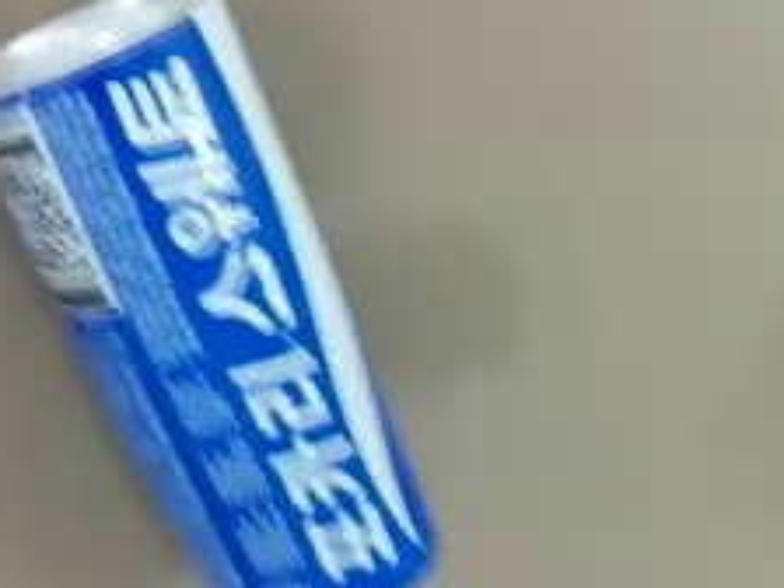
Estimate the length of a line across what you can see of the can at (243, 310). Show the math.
True size ≈ 5.1 cm
Edge pixels: (91, 373), (333, 273)
Size in the image = √((333 - 91)² + (373 - 273)²) = 262 px
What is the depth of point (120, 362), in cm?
23.9
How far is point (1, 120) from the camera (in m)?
0.22
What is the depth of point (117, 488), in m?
0.28
